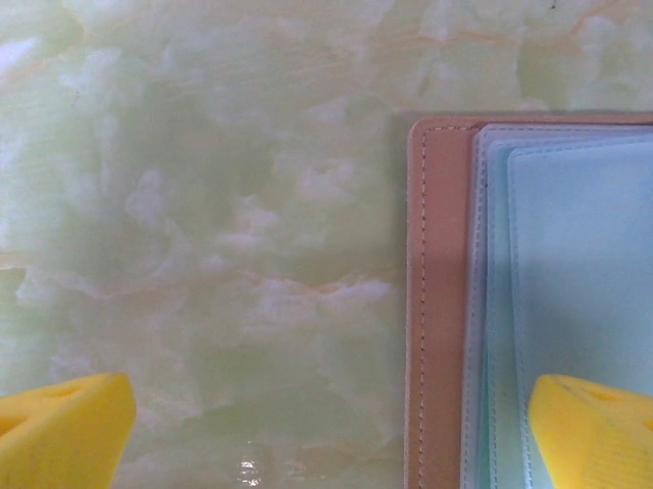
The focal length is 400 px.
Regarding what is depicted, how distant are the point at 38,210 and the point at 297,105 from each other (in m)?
0.080

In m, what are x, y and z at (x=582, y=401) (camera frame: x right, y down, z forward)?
(0.047, 0.029, 0.074)

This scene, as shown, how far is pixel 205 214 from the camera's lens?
11.0 centimetres

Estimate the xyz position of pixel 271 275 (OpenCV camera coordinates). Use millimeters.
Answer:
(-15, 8, 108)

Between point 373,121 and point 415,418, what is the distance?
0.259 feet

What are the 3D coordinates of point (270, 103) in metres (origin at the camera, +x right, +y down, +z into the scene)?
(-0.015, -0.039, 0.109)

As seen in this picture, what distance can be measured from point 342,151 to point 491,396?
73mm

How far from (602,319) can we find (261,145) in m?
0.096

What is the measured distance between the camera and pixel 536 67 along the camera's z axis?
10.4 centimetres

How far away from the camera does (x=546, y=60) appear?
0.341 feet

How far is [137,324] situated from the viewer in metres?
0.110

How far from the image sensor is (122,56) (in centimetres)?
11.3

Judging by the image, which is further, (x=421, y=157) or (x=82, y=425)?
(x=421, y=157)

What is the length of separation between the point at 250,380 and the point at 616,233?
0.321 ft

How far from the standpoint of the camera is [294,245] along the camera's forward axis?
4.24 inches

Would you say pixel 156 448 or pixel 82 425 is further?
pixel 156 448

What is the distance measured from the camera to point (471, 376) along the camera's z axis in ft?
0.328

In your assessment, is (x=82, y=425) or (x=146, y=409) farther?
(x=146, y=409)

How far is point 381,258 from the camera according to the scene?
0.347 ft

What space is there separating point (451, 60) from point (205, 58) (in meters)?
0.067

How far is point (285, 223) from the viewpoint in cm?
10.8
